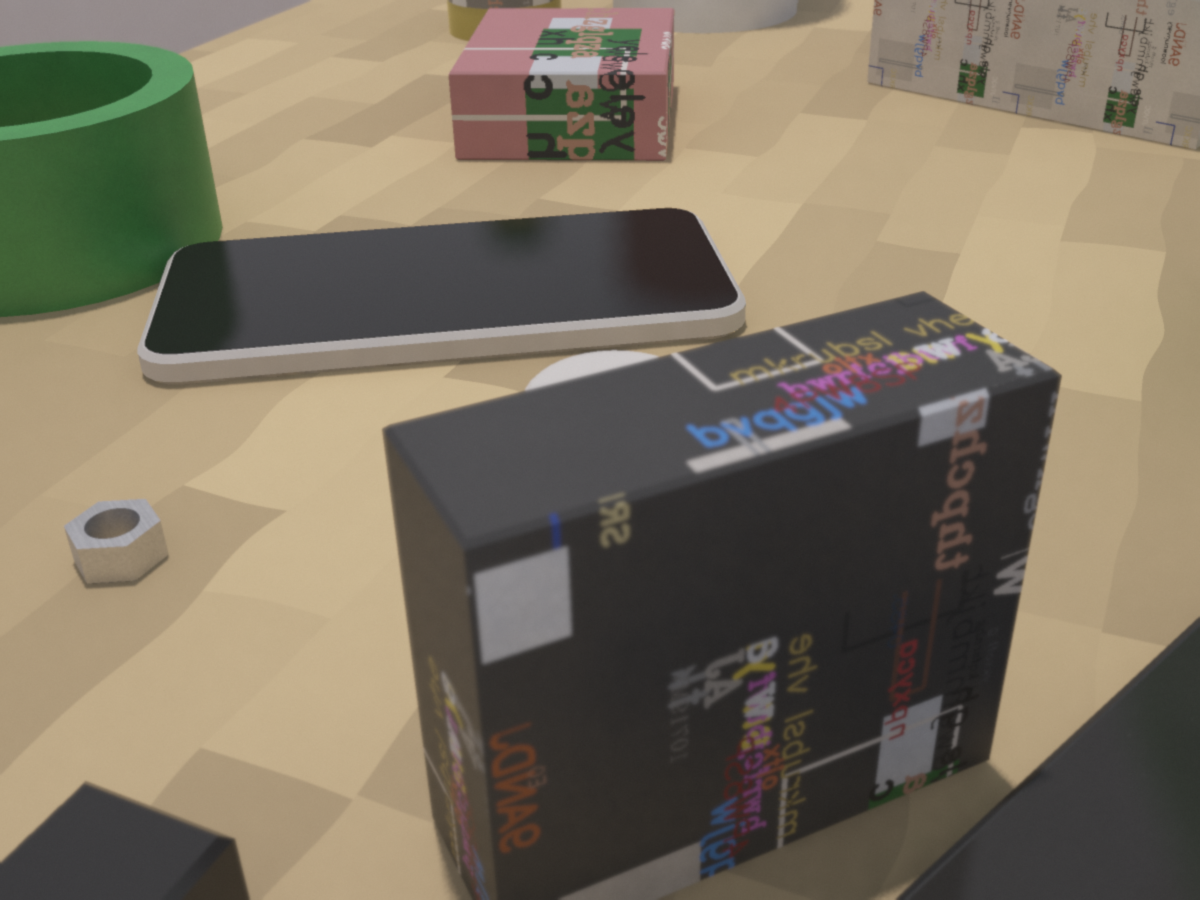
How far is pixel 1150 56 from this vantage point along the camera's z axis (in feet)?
1.44

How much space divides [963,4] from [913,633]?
0.36 metres

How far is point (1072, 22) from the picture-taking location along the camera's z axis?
1.479ft

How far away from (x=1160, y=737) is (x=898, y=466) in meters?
0.07

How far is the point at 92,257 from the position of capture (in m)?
0.35

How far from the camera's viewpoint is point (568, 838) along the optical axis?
0.17 meters

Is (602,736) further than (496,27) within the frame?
No

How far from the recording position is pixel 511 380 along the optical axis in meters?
0.32

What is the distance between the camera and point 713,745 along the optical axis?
6.81 inches

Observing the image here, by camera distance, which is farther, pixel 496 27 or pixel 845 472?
pixel 496 27

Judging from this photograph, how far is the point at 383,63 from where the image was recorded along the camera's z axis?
0.56 meters

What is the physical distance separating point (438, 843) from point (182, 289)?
0.659 ft

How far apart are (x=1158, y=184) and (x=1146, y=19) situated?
0.06m

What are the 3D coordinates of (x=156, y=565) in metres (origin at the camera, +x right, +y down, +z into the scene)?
(-0.087, 0.023, 0.255)

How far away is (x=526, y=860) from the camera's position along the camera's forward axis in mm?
167

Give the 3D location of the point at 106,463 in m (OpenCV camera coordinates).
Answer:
(-0.109, 0.003, 0.287)

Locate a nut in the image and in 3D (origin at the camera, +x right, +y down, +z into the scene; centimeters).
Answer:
(116, 541), at (-9.2, 1.7, 24.7)

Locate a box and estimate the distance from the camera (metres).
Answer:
[715, 594], 0.159 metres
